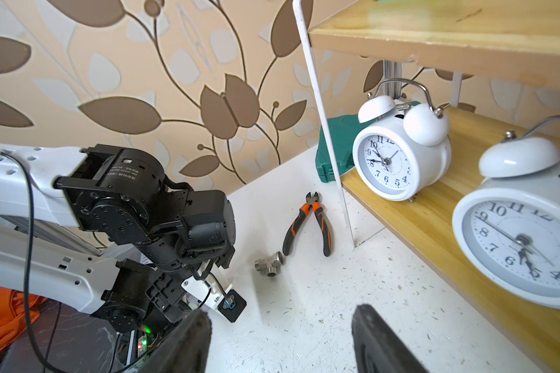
<question>A mislabeled point sits on the round white twin-bell alarm clock at x=523, y=218 although it was supposed to mark the metal fitting at x=268, y=264. Is the mistake an offset to the right or left?</question>
<answer>right</answer>
<question>Put a dot at the midpoint of the metal fitting at x=268, y=264 and the round white twin-bell alarm clock at x=523, y=218: is the round white twin-bell alarm clock at x=523, y=218 to the dot's right or left?</question>
<answer>right</answer>
<question>Under the rule 'ignore the metal fitting at x=268, y=264 unless it is the farther of it and the round white twin-bell alarm clock at x=523, y=218 from the lens', is the metal fitting at x=268, y=264 ignored?</question>
<answer>no</answer>
<question>Suppose a radar at the camera lens pinged once. Would the echo off the round white twin-bell alarm clock at x=523, y=218 arrive before the echo off the metal fitting at x=268, y=264?</question>
<answer>yes</answer>
